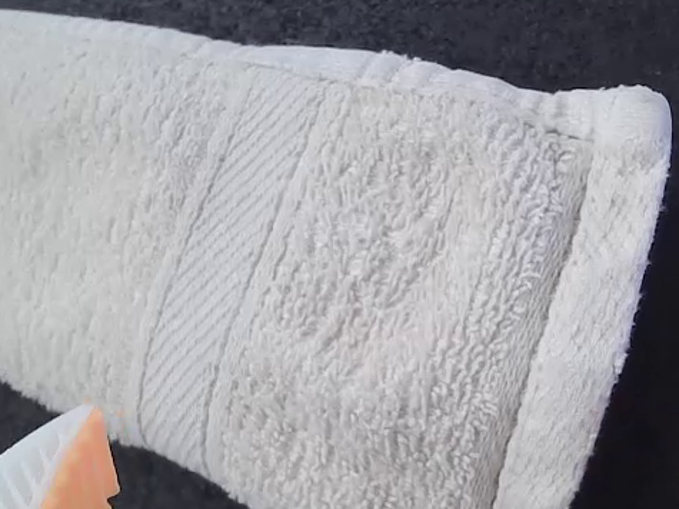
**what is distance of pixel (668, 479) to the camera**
around 14.5 cm

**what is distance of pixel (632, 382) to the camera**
around 15.1 cm

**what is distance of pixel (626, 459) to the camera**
around 14.9 cm

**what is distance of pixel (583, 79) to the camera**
around 16.2 cm

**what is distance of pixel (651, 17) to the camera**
around 15.5 cm

